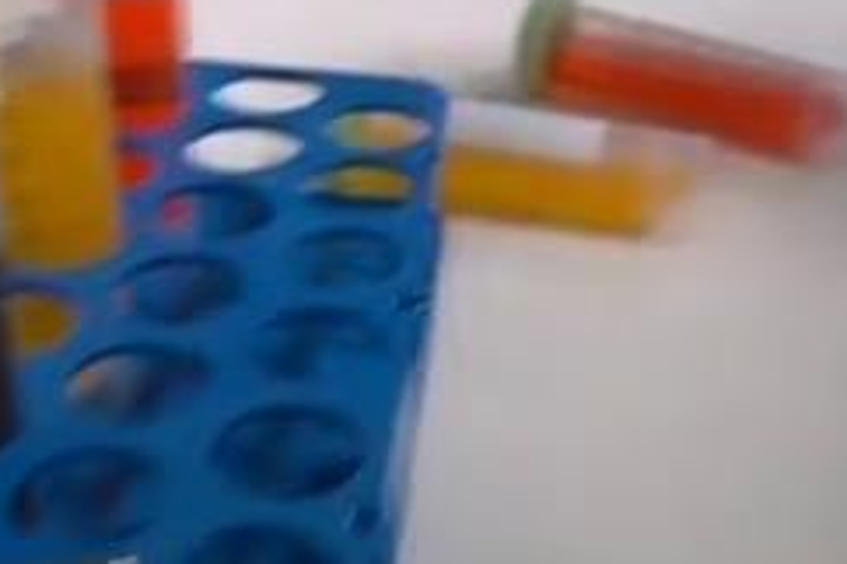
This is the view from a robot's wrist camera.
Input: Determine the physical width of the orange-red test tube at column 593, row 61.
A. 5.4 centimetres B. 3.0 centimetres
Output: B
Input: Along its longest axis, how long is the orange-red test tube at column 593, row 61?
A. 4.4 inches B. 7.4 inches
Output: A
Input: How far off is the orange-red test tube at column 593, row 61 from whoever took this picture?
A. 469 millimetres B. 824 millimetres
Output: A
